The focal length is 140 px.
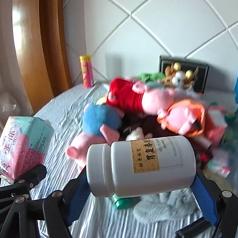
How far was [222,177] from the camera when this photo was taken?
276mm

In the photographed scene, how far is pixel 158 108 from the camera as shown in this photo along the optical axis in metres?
0.352

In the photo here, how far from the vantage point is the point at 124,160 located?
0.084 m

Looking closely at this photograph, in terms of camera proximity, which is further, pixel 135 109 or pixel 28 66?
pixel 28 66

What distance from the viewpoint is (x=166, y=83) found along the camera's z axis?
0.507 meters

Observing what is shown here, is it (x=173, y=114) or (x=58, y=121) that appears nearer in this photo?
(x=173, y=114)

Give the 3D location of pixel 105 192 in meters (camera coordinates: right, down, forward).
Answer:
(-0.011, 0.048, 0.085)

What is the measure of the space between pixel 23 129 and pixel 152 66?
0.825 meters

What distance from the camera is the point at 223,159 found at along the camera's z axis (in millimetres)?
300

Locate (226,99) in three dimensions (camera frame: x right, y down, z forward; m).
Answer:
(0.631, -0.127, 0.655)

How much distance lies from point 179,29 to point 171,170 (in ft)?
2.762

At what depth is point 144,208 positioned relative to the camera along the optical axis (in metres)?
0.246

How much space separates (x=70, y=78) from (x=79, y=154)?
76.8 cm

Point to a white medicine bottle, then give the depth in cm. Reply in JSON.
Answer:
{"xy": [140, 168], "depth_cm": 8.1}

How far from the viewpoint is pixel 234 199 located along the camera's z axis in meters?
0.050

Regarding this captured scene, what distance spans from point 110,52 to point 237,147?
84.2cm

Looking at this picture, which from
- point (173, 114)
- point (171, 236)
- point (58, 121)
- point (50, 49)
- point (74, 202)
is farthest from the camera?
point (50, 49)

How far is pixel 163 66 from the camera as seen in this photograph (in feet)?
2.239
